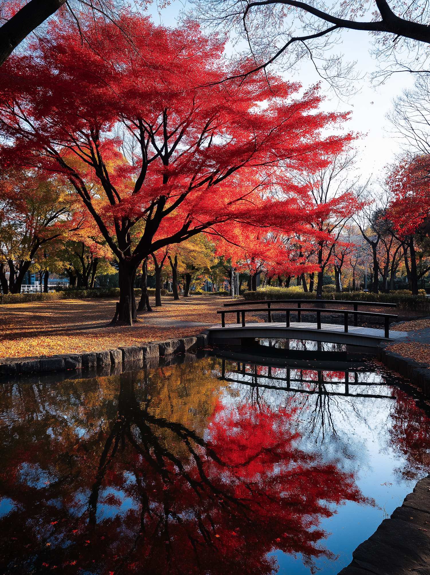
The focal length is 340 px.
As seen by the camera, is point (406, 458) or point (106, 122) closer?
point (406, 458)

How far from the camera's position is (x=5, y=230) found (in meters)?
20.5

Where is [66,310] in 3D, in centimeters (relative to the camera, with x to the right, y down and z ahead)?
(-863, 132, 1956)

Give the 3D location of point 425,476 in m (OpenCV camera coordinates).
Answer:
(2.25, 2.01, 3.59)

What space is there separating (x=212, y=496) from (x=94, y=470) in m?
1.37

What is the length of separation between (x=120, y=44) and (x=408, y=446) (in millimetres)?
9660

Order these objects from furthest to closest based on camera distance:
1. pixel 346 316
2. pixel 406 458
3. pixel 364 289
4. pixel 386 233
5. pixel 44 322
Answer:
pixel 364 289 → pixel 386 233 → pixel 44 322 → pixel 346 316 → pixel 406 458

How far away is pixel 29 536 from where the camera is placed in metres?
2.66

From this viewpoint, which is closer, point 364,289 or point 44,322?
point 44,322

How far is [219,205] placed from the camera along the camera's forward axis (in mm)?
11188

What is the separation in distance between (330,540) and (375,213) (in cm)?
2496

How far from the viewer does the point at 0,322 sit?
13469 millimetres

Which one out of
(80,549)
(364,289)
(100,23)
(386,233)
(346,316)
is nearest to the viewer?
(80,549)

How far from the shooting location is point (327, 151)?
9.27 meters

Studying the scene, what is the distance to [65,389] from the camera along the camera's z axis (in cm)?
644

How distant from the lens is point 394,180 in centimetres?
1709

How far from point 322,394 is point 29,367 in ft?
20.4

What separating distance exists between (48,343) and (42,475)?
20.8 feet

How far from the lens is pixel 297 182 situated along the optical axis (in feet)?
63.9

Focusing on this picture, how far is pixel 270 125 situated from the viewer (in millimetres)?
8836

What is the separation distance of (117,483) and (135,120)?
11679 mm

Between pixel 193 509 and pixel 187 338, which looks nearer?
pixel 193 509

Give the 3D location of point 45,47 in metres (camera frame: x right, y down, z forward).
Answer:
(-4.37, -6.19, 8.70)
